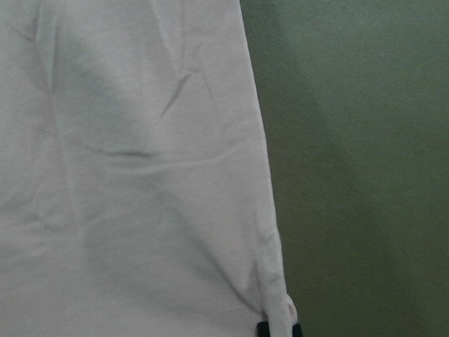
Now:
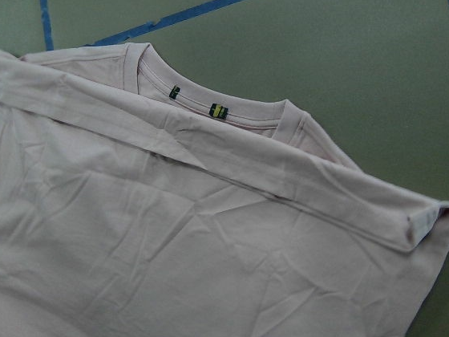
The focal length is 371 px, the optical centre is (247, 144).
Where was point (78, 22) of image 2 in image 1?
out of view
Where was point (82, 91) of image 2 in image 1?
out of view
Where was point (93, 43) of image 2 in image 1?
out of view
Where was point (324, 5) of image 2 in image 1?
out of view
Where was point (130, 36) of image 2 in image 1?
out of view
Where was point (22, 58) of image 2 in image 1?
out of view
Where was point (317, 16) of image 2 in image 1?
out of view
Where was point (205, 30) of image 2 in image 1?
out of view
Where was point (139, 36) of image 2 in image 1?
out of view
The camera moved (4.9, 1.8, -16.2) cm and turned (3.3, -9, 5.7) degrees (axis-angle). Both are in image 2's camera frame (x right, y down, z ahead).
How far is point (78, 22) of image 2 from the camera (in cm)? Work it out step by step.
Match in image 1: out of view, so can't triangulate
Estimated depth ≈ 39.7 cm
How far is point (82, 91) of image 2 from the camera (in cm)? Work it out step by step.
Match in image 1: out of view, so can't triangulate
Estimated depth ≈ 38.3 cm
